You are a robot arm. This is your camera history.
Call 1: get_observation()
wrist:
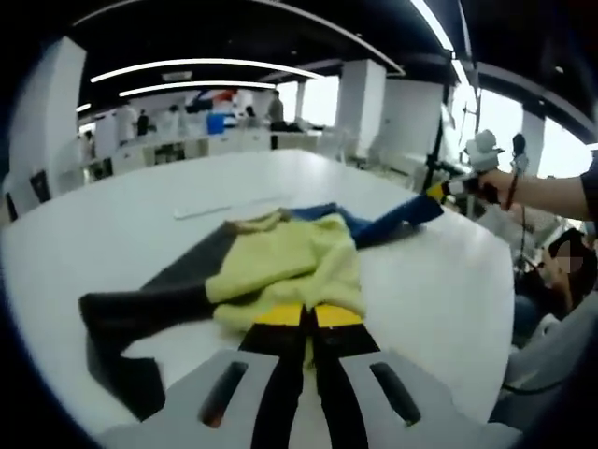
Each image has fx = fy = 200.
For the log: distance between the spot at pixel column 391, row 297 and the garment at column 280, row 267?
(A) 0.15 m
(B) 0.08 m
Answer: (A) 0.15 m
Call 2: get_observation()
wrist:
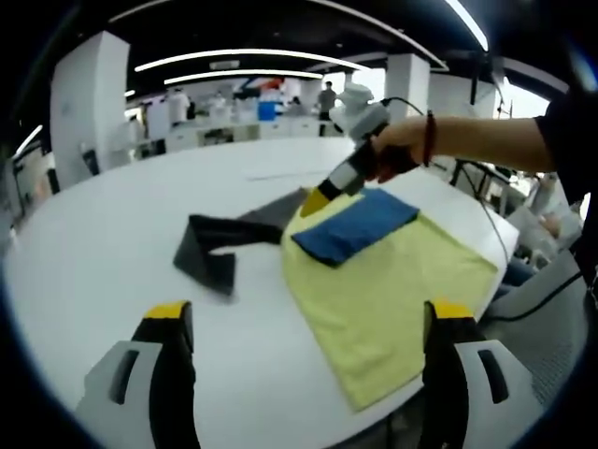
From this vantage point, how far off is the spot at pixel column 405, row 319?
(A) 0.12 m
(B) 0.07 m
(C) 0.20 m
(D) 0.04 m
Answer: (C) 0.20 m
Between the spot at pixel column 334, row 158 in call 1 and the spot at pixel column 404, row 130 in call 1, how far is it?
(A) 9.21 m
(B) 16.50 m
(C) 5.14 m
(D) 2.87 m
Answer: (D) 2.87 m
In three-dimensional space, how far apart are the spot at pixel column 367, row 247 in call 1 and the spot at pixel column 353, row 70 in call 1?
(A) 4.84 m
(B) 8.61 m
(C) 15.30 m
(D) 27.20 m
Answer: (A) 4.84 m
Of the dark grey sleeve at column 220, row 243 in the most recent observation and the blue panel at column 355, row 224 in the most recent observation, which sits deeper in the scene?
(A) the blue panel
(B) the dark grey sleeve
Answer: (A) the blue panel
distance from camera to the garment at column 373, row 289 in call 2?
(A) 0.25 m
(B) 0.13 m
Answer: (A) 0.25 m
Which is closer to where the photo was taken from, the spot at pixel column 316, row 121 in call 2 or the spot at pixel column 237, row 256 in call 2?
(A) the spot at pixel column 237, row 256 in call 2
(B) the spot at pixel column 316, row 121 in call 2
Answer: (A) the spot at pixel column 237, row 256 in call 2
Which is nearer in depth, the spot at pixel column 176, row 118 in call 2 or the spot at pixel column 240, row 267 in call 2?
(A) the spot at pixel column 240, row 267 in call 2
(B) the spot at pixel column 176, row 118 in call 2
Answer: (A) the spot at pixel column 240, row 267 in call 2
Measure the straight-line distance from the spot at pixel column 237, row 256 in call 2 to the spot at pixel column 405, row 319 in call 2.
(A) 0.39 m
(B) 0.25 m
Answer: (B) 0.25 m
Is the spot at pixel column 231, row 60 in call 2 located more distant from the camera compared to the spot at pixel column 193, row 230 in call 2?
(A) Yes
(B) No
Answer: (A) Yes
